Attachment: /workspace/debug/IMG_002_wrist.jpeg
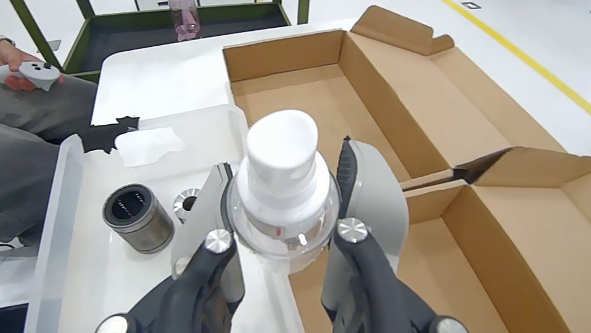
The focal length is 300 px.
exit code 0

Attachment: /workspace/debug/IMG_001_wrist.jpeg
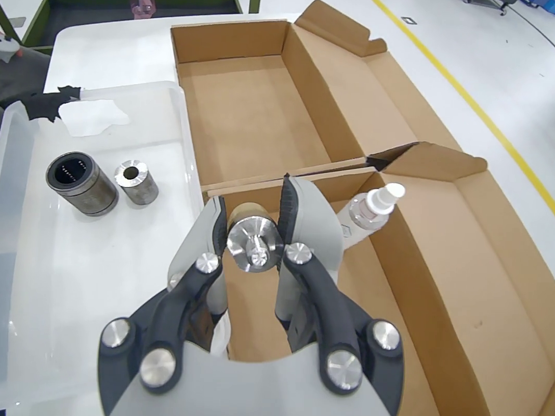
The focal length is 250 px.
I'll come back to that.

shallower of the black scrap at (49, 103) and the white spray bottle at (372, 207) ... the white spray bottle
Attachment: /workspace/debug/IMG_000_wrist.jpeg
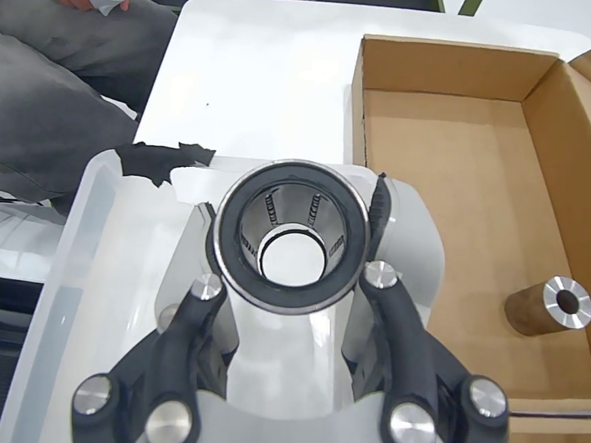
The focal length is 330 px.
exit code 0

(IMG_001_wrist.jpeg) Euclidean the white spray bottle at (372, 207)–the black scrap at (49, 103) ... 366 mm
